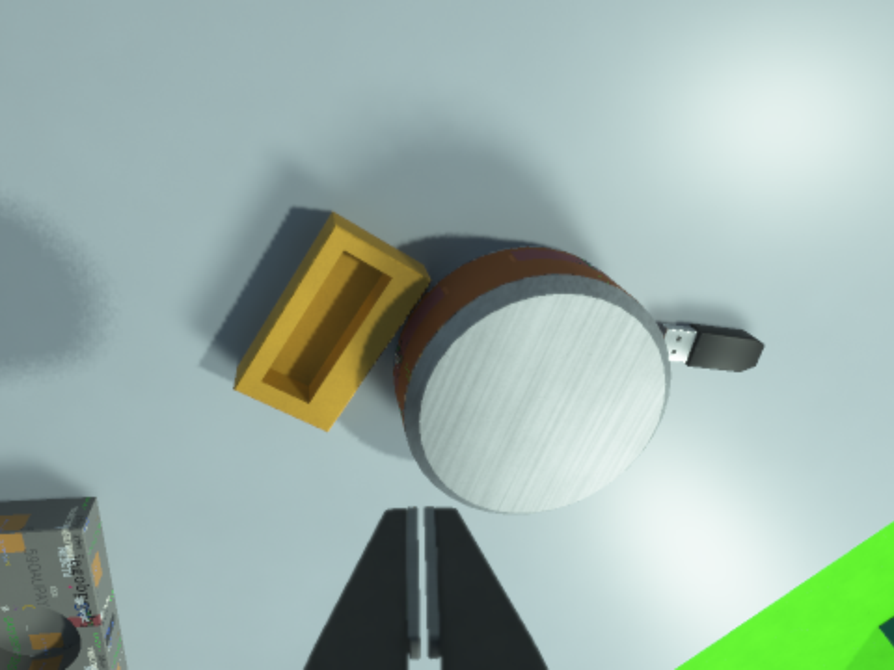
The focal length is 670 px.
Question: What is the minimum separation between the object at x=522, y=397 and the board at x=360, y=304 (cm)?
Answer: 0.4

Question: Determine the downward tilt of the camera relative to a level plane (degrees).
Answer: 62

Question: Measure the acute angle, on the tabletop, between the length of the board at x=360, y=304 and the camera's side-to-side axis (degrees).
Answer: 55

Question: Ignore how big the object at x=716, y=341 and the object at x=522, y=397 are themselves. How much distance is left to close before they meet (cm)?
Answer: 0.8

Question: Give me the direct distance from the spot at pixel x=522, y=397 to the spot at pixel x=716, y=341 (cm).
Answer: 8.3

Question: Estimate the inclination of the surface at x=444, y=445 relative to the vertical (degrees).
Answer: 90

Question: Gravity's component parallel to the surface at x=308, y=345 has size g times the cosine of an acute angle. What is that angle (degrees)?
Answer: 90

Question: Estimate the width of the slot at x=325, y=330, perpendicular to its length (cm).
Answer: 1.7

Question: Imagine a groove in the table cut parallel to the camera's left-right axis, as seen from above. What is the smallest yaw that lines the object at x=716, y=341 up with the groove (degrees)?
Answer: 12

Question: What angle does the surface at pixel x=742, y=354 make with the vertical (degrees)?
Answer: 87

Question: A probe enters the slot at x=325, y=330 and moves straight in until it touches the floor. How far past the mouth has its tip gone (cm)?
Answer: 1.1

